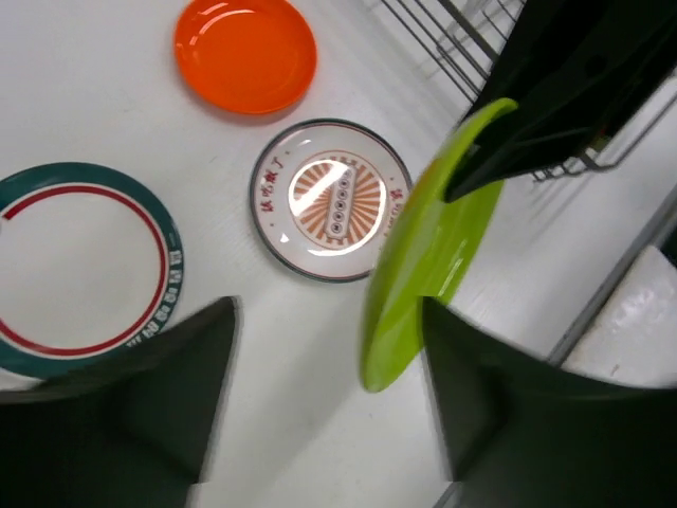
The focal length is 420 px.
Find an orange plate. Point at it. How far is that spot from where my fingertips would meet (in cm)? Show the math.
Where the fingertips would meet: pixel (325, 305), depth: about 14.9 cm
Orange plate: pixel (245, 53), depth: about 45.3 cm
Ahead = object depth - fingertip depth = 45.3 - 14.9 = 30.4 cm
Right of the fingertips: about -9.9 cm
Down from the fingertips: about -24.3 cm
Straight-line distance = sqrt(ahead^2 + right^2 + down^2) = sqrt(30.4^2 + (-9.9)^2 + (-24.3)^2) = 40.2 cm
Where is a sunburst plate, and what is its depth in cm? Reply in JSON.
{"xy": [331, 199], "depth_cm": 45.0}
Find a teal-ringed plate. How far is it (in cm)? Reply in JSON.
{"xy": [74, 270], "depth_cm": 38.3}
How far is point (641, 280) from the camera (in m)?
0.528
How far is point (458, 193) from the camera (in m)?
0.199
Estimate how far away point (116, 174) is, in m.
0.393
